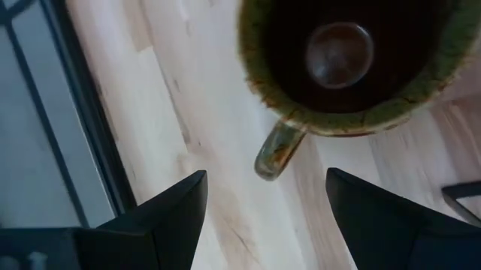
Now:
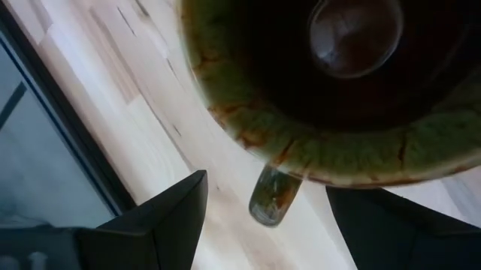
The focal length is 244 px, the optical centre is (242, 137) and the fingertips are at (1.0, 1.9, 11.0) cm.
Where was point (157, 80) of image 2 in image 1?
[171, 38]
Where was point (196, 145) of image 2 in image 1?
[190, 102]
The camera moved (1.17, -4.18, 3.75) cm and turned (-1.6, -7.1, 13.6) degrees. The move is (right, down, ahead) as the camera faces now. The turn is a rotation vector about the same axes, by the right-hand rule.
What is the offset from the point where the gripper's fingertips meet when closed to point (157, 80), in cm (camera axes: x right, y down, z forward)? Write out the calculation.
Match in image 1: (171, 38)
Lens distortion: small
Without the rotation = (171, 38) rotated by (1.6, 7.1, -13.6) degrees = (181, 49)
Parallax in y = 49 − 80 = -31 px
Pixels from centre = 49 − 137 = -88 px
Depth = (focal length × move down − pixels from centre × move ahead) ÷ parallax = (244 × (-4.18) − (-88) × 3.75) ÷ (-31) = (-1019.92 − (-330)) ÷ (-31) = -689.92 ÷ (-31) = 22.3 cm
Right of the camera = (x − centre x) × depth ÷ focal length = (157 − 242) × 22.3 ÷ 244 = -7.8 cm
Down from the camera = (y − centre y) × depth ÷ focal length = (80 − 137) × 22.3 ÷ 244 = -5.2 cm
Offset = (right, down, depth) − fingertips = (-7.8, -5.2, 22.3) − (1.0, 1.9, 11.0) = (-8.8, -7.1, 11.3) cm
Between the fingers? no
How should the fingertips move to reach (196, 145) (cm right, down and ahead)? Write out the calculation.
Match in image 1: (190, 102)
Lens distortion: small
Without the rotation = (190, 102) rotated by (1.6, 7.1, -13.6) degrees = (213, 105)
Parallax in y = 105 − 145 = -40 px
Pixels from centre = 105 − 137 = -32 px
Depth = (focal length × move down − pixels from centre × move ahead) ÷ parallax = (244 × (-4.18) − (-32) × 3.75) ÷ (-40) = (-1019.92 − (-120)) ÷ (-40) = -899.92 ÷ (-40) = 22.5 cm
Right of the camera = (x − centre x) × depth ÷ focal length = (196 − 242) × 22.5 ÷ 244 = -4.2 cm
Down from the camera = (y − centre y) × depth ÷ focal length = (145 − 137) × 22.5 ÷ 244 = 0.7 cm
Offset = (right, down, depth) − fingertips = (-4.2, 0.7, 22.5) − (1.0, 1.9, 11.0) = (-5.2, -1.2, 11.5) cm
Between the fingers? no
